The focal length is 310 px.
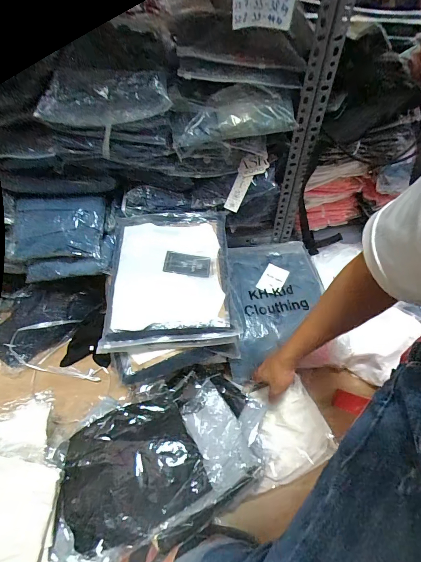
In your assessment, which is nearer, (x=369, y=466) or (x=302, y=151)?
(x=369, y=466)

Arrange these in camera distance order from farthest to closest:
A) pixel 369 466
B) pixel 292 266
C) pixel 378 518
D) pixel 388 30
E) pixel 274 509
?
pixel 388 30 → pixel 292 266 → pixel 274 509 → pixel 369 466 → pixel 378 518

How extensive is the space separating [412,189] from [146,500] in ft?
1.922

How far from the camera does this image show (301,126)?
1.988ft

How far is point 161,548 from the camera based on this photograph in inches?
20.57

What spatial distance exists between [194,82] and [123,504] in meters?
0.735

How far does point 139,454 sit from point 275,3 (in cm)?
72.9

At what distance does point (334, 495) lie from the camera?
0.773 feet

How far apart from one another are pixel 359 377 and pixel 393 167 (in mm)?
492

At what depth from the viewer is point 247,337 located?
0.693 metres

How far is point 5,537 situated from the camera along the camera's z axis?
497mm

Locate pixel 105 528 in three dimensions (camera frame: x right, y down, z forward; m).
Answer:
(-0.170, 0.401, 0.503)

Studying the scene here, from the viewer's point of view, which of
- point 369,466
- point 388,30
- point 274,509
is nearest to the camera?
point 369,466

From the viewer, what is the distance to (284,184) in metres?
0.713

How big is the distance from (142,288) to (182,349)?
157 mm

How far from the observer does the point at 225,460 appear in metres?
0.546

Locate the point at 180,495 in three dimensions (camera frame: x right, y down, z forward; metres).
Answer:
(-0.051, 0.362, 0.524)

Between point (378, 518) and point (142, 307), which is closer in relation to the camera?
point (378, 518)

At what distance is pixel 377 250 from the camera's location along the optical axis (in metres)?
0.317

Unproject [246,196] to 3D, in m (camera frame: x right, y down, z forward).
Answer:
(0.081, -0.190, 0.701)

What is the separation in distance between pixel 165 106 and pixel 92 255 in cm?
35.0

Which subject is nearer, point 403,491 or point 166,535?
point 403,491

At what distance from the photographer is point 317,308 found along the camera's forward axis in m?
0.498
